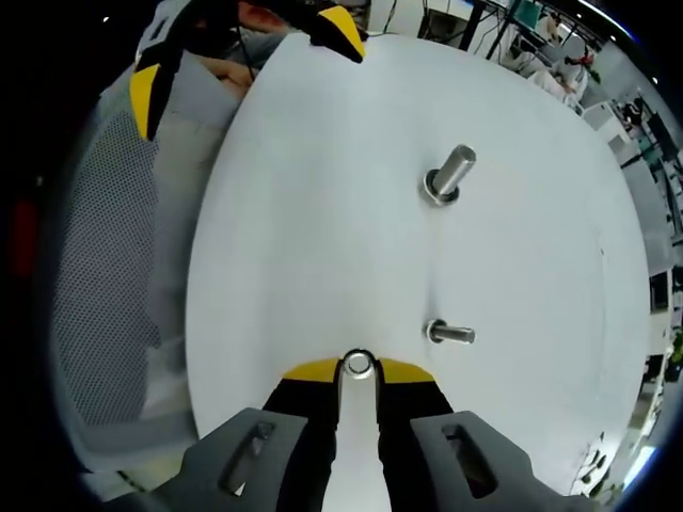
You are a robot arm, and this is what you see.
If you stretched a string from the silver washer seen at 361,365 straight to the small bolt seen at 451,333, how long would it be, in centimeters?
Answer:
6.2
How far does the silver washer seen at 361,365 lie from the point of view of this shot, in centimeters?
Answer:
12.8
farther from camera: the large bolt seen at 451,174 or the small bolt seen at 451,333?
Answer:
large bolt
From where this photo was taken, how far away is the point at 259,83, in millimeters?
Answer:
236
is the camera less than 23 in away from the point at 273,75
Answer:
yes
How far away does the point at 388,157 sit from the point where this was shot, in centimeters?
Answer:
20.4
